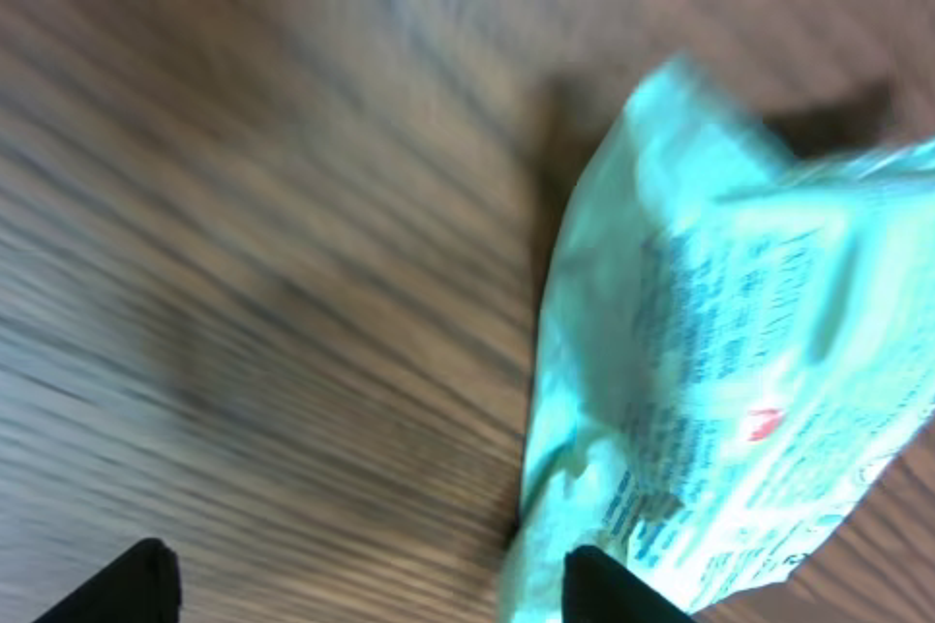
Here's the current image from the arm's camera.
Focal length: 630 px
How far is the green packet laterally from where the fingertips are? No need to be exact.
Something like 6 cm right.

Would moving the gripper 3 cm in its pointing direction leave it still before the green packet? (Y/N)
N

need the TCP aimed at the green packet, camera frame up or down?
Needs to go up.

